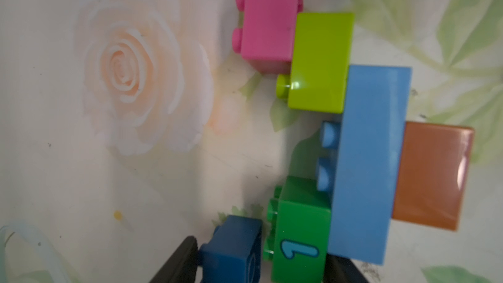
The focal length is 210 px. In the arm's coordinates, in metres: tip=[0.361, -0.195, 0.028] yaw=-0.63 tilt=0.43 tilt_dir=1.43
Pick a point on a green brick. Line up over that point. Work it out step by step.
Green brick: pixel (296, 241)
Going straight down, the gripper lands at: (261, 248)
Gap right in the picture ≈ 0.017 m
Gap up in the picture ≈ 0.011 m
Picture right, in the arm's axes = (cos(yaw), sin(yaw)) = (cos(-0.63), sin(-0.63)) = (0.808, -0.589)
Picture up, in the arm's axes = (-sin(yaw), cos(yaw)) = (0.589, 0.808)
Move = gap right · picture right + gap up · picture up = 0.017 · (0.808, -0.589) + 0.011 · (0.589, 0.808) = (0.020, -0.001) m
New position = tip + move = (0.361, -0.195) + (0.020, -0.001) = (0.381, -0.196) m
Distance to move = √(0.020² + (-0.001)²) = 0.02002 m
Already lined up (within 0.02 m)? 0.02002 ≥ 0.02, so no
